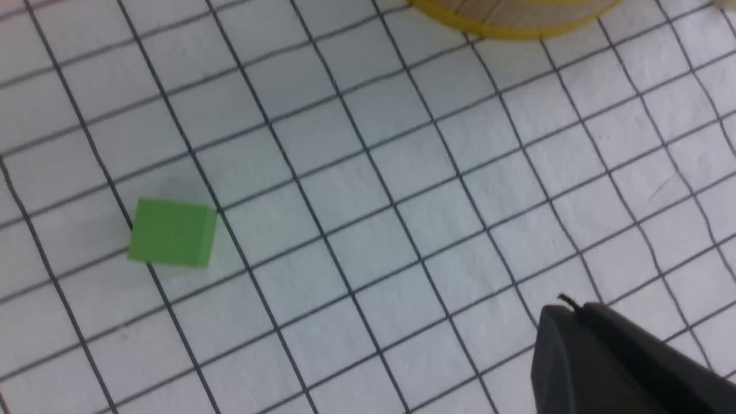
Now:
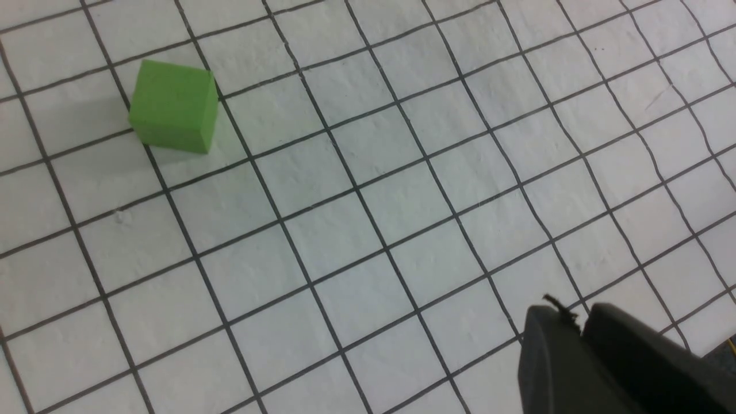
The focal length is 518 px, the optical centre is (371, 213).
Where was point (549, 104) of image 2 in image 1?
[548, 200]
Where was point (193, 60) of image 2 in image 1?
[192, 174]
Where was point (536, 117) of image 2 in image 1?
[533, 214]
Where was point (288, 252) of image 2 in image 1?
[284, 362]
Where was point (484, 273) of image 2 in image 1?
[475, 374]
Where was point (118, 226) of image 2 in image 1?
[124, 341]
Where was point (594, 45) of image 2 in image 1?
[599, 134]
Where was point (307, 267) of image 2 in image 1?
[302, 373]
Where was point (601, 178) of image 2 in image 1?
[597, 275]
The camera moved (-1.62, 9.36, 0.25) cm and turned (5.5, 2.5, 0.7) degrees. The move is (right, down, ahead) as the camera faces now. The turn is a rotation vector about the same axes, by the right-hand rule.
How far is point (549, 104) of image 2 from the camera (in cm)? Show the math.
Same point in image 1: (548, 200)
Lens distortion: small
With the camera's turn undone = (548, 200) rotated by (-5.5, -2.5, -0.7) degrees = (524, 248)
Disparity in y = 248 - 104 = 144 px
Pixels from centre = 248 - 213 = 35 px
Depth = (focal length * move down - pixels from centre * move ahead) / disparity = (518 * 9.36 - 35 * 0.25) / 144 = (4848.48 - 8.75) / 144 = 4839.73 / 144 = 33.6 cm
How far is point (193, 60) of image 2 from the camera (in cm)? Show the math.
Same point in image 1: (192, 174)
Lens distortion: small
With the camera's turn undone = (192, 174) rotated by (-5.5, -2.5, -0.7) degrees = (167, 226)
Disparity in y = 226 - 60 = 166 px
Pixels from centre = 226 - 213 = 13 px
Depth = (focal length * move down - pixels from centre * move ahead) / disparity = (518 * 9.36 - 13 * 0.25) / 166 = (4848.48 - 3.25) / 166 = 4845.23 / 166 = 29.2 cm
